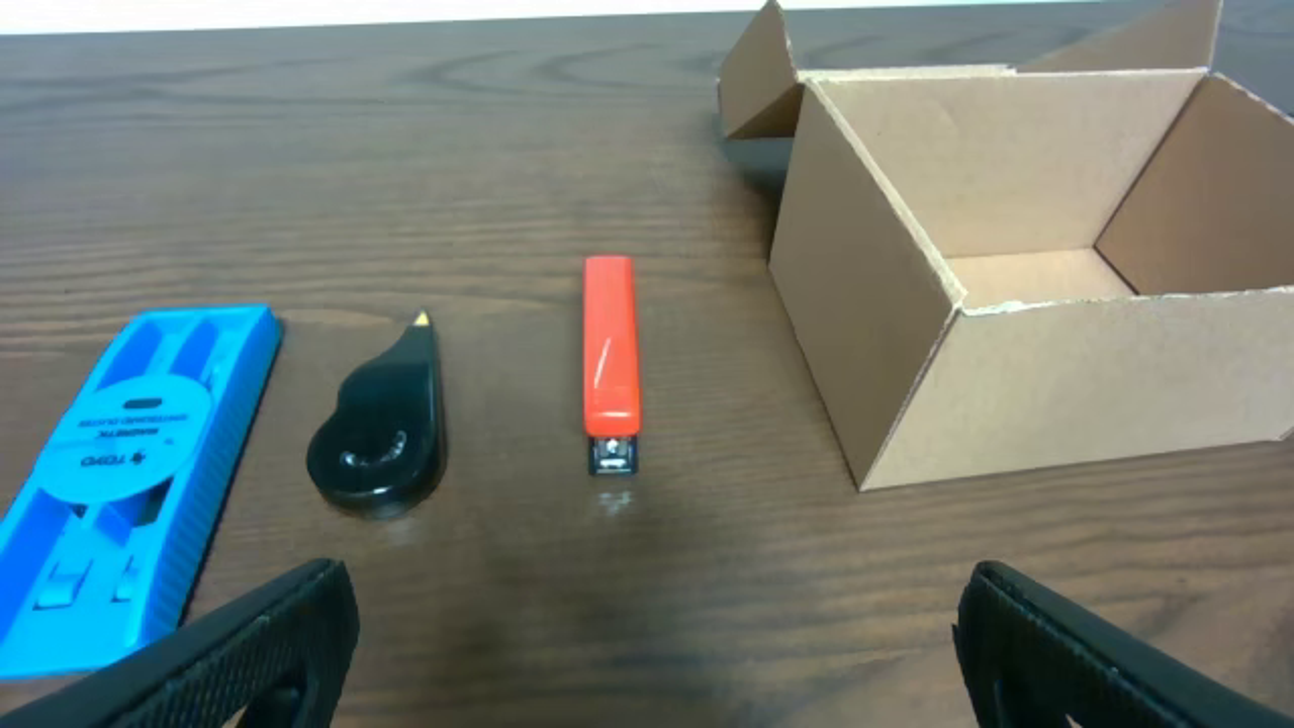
[request] Jaw opening for the black tape dispenser at (375, 456)?
[reply] 2 inches.
